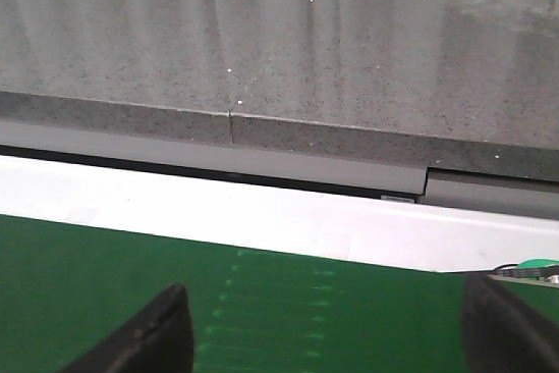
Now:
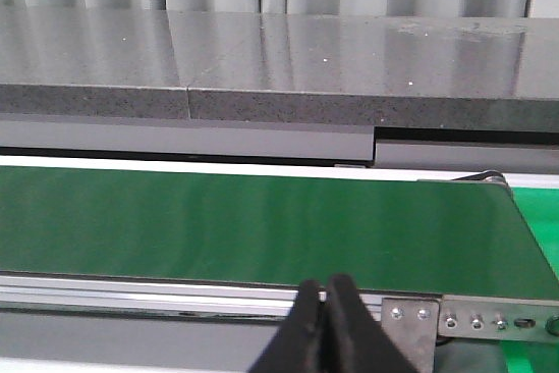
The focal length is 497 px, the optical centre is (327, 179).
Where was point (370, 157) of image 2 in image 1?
[420, 191]
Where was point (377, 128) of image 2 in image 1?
[431, 168]
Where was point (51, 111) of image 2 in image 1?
[89, 124]
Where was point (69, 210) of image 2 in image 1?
[109, 295]
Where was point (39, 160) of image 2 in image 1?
[78, 169]
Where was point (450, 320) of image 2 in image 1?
out of view
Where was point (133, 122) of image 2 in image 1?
[173, 139]
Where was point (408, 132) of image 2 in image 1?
[465, 171]
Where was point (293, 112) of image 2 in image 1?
[341, 145]
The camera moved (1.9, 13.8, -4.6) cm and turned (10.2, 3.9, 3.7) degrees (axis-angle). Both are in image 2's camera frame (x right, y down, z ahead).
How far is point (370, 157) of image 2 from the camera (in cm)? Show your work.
In image 1: (420, 191)
Lens distortion: small
Corrected for the turn = (420, 191) rotated by (-10.2, -3.9, -3.7) degrees = (390, 275)
Disparity in y = 275 - 157 = 118 px
Pixels from centre = 275 - 179 = 96 px
Depth = (focal length * move down - pixels from centre * move ahead) / disparity = (497 * 13.8 - 96 * (-4.6)) / 118 = (6858.6 - (-441.6)) / 118 = 7300.2 / 118 = 61.9 cm
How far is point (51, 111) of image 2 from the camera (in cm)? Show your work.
In image 1: (89, 124)
Lens distortion: small
Corrected for the turn = (89, 124) rotated by (-10.2, -3.9, -3.7) degrees = (46, 229)
Disparity in y = 229 - 111 = 118 px
Pixels from centre = 229 - 179 = 50 px
Depth = (focal length * move down - pixels from centre * move ahead) / disparity = (497 * 13.8 - 50 * (-4.6)) / 118 = (6858.6 - (-230)) / 118 = 7088.6 / 118 = 60.1 cm
